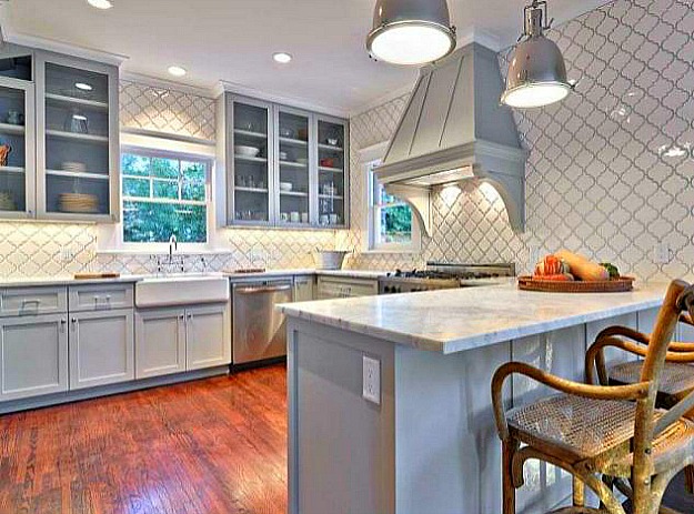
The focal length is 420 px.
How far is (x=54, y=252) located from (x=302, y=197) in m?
2.44

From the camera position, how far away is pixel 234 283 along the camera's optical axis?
3.95 meters

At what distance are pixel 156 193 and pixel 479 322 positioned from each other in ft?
12.5

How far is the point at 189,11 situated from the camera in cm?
287

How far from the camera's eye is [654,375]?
3.50 ft

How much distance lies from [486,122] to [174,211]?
3071mm

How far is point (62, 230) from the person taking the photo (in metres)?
3.62

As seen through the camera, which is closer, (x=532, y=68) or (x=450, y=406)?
(x=450, y=406)

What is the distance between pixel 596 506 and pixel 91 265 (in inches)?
158

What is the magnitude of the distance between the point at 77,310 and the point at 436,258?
3036 mm

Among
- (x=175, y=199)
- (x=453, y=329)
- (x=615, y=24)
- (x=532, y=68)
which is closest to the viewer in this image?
(x=453, y=329)

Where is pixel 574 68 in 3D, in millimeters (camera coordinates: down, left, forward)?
(-1304, -1572, 2883)

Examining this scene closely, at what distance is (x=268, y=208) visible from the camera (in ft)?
14.8

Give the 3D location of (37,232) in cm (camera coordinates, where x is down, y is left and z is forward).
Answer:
(-21, 260, 351)

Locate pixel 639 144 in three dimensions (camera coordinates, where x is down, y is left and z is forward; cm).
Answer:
(-69, -180, 257)

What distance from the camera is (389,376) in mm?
1156

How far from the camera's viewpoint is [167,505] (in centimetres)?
186

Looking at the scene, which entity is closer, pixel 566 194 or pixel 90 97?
pixel 566 194

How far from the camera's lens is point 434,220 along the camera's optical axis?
3.97 metres

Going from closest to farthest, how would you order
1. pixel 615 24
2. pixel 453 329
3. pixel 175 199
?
pixel 453 329, pixel 615 24, pixel 175 199

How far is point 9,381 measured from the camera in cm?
295

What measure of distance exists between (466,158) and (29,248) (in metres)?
3.57

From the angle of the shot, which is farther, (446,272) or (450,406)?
(446,272)
